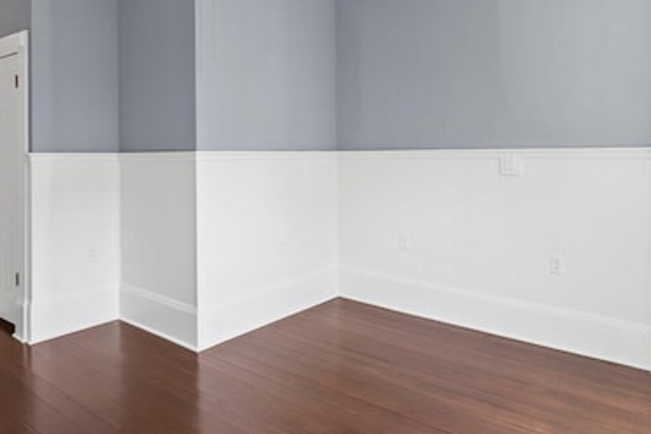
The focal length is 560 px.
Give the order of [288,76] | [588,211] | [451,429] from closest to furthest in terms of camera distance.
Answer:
[451,429]
[588,211]
[288,76]

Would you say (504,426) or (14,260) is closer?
(504,426)

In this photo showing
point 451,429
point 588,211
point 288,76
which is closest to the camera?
point 451,429

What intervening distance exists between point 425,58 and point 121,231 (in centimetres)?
271

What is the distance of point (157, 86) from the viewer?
12.9ft

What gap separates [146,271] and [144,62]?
1540mm

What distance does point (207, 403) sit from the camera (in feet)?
9.98

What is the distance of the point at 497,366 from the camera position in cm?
361

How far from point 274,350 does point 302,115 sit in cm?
188

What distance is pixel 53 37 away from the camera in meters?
3.79

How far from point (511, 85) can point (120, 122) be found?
9.55 feet

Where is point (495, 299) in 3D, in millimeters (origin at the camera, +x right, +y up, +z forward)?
(1197, -568, 4158)

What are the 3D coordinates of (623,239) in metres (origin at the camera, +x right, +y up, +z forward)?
(1.83, -0.13, 3.62)

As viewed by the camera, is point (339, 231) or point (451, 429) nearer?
point (451, 429)

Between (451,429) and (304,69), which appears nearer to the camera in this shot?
(451,429)

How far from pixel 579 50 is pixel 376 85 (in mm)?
1567

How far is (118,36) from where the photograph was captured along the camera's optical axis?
164 inches

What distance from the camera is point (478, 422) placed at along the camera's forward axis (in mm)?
2912

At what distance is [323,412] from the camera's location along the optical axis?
298cm

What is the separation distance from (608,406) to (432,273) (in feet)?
5.24

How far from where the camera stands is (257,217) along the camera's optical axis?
13.9 ft

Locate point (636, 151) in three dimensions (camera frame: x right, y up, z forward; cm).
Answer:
(186, 40, 349)

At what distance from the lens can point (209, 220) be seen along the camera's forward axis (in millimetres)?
3840
